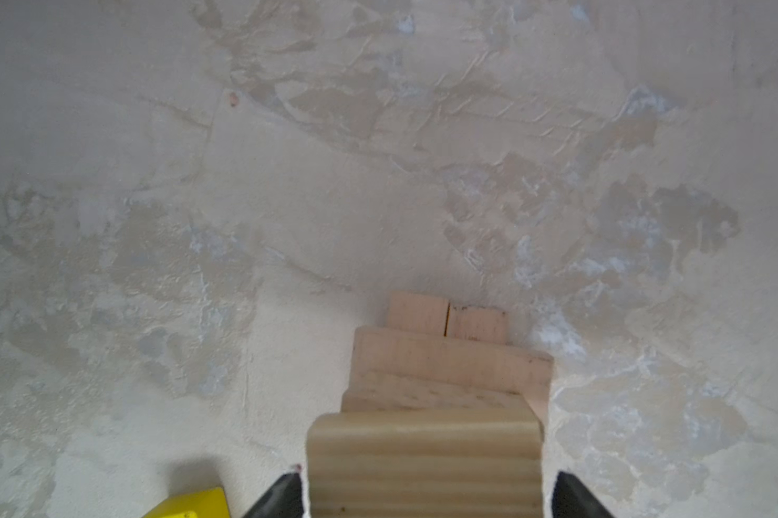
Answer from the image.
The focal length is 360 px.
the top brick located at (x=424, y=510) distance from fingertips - 0.004m
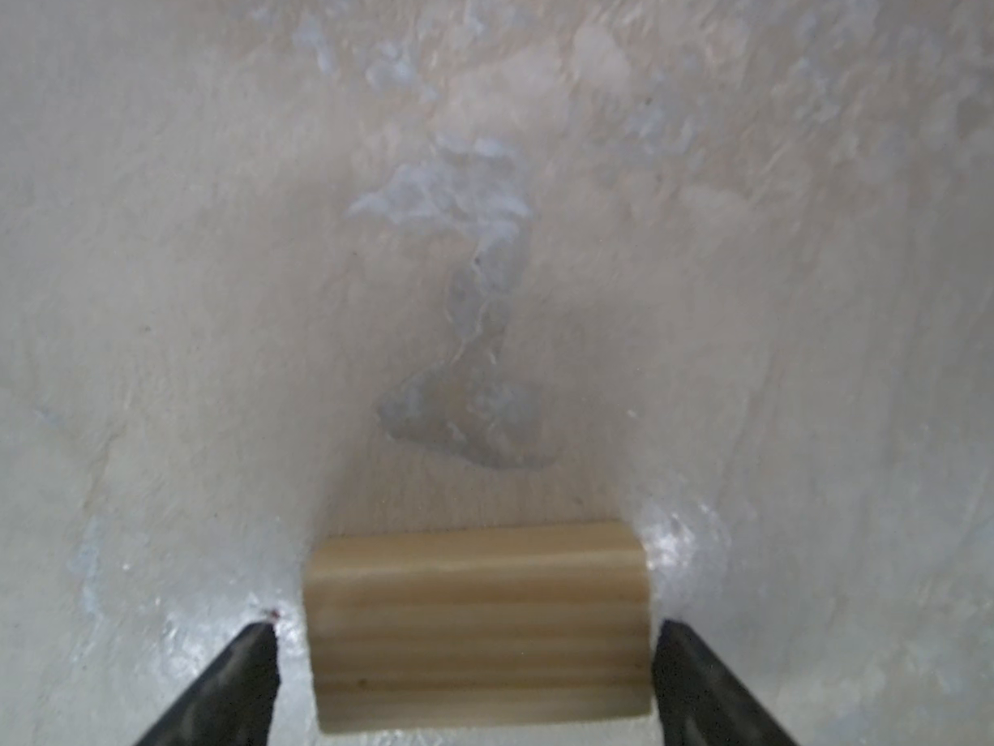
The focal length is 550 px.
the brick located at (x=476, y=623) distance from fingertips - 0.008m
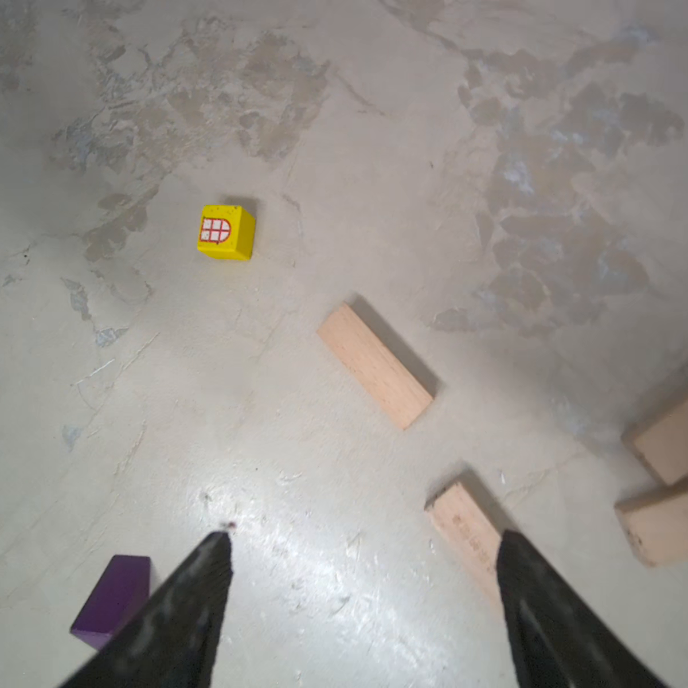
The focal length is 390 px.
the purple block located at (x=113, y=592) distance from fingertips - 0.231m
